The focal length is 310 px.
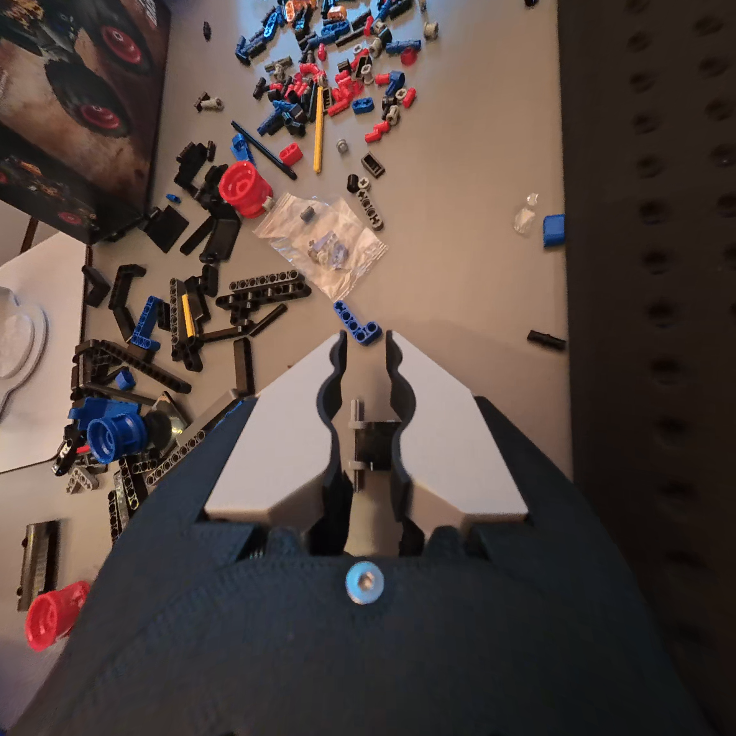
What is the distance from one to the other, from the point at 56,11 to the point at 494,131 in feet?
1.07

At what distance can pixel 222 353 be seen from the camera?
21.5cm

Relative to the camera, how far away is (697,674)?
9.6 cm

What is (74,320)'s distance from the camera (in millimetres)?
275

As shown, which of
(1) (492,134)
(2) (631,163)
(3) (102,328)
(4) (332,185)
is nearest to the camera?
(2) (631,163)

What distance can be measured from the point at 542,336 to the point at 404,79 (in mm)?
194

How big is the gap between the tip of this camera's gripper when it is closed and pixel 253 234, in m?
0.14

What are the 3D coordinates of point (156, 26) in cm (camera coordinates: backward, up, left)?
(-30.6, 33.9, 21.0)

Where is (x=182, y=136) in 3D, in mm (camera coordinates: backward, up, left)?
(-281, 211, 168)

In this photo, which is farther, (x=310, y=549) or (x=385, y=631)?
(x=310, y=549)

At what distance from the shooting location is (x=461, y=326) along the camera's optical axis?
16.2cm

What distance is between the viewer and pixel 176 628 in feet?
0.15

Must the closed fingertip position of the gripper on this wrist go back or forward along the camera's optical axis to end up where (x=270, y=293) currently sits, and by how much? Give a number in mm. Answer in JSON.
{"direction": "forward", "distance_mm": 50}

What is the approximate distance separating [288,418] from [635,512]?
0.413 feet

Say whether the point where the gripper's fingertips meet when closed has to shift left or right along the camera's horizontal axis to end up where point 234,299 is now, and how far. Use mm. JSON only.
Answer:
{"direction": "left", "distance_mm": 91}

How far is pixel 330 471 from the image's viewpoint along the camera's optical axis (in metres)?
0.07

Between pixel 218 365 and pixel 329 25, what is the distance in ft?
0.89

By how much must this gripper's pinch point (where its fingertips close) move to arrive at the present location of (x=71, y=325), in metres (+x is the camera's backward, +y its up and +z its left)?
(-0.124, 0.023, 0.265)

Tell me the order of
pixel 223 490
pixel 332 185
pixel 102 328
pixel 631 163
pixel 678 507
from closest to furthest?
pixel 223 490
pixel 678 507
pixel 631 163
pixel 332 185
pixel 102 328

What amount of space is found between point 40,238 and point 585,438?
51.4 cm

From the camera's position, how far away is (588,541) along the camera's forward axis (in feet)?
0.19

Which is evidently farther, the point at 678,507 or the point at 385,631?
the point at 678,507

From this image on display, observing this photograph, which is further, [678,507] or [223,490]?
[678,507]

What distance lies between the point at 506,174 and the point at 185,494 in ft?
0.67

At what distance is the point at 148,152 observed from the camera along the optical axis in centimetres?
27.8

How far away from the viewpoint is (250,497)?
2.59 inches

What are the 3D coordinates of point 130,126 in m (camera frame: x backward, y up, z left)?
(-0.265, 0.207, 0.204)
